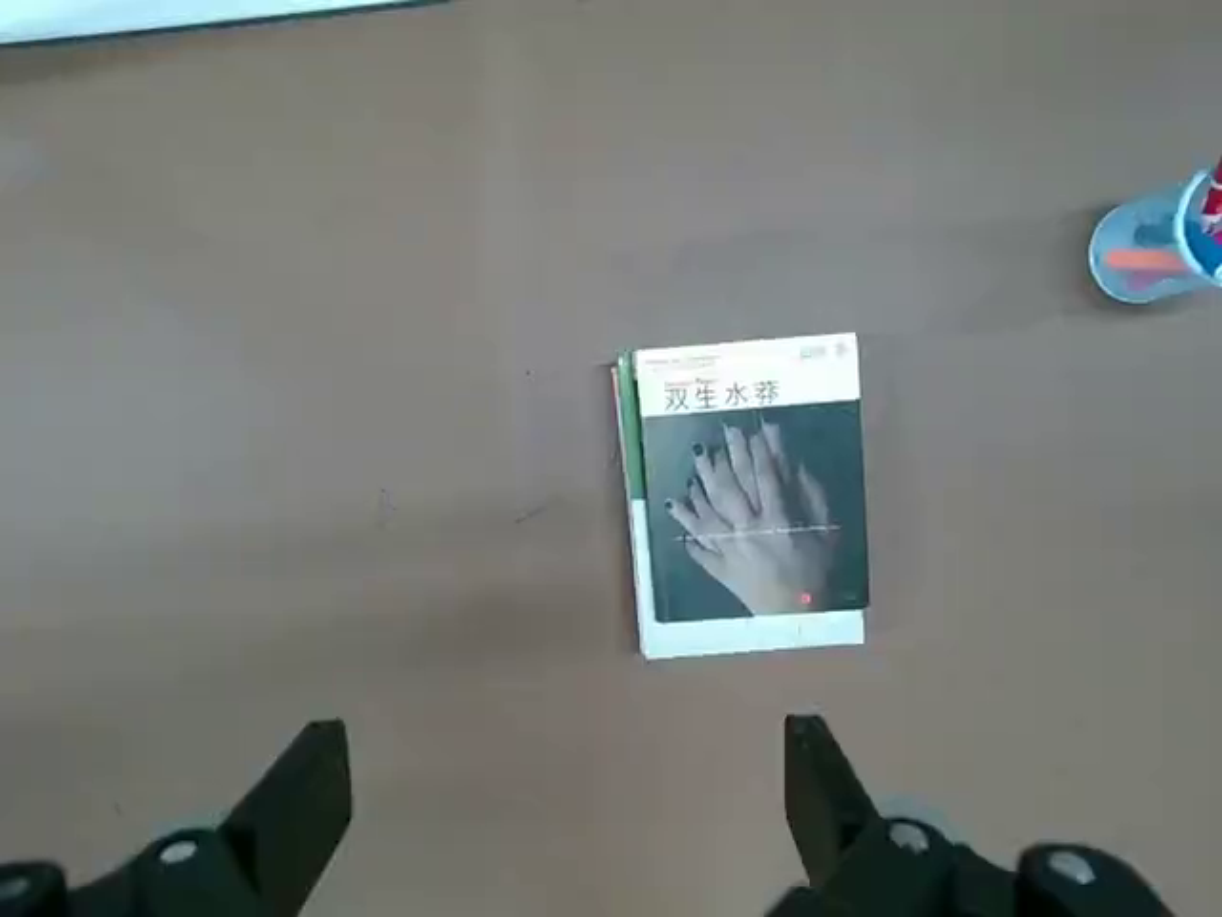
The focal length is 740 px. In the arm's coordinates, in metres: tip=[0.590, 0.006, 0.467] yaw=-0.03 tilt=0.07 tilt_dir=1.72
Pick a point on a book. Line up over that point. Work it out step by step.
Book: pixel (739, 434)
Going straight down, the gripper lands at: (612, 502)
Error right in the image ~ 0.097 m
Error up in the image ~ 0.056 m
Image right, in the arm's axes = (cos(yaw), sin(yaw)) = (cos(-0.03), sin(-0.03)) = (1.000, -0.030)
Image up, in the arm's axes = (-sin(yaw), cos(yaw)) = (0.030, 1.000)
Move = error right * image right + error up * image up = 0.097 * (1.000, -0.030) + 0.056 * (0.030, 1.000) = (0.099, 0.053) m
Target = tip + move = (0.590, 0.006) + (0.099, 0.053) = (0.689, 0.059) m
Length of the move = sqrt(0.099**2 + 0.053**2) = 0.112 m
Lined up already (within 0.02 m)? 0.112 >= 0.02, so no
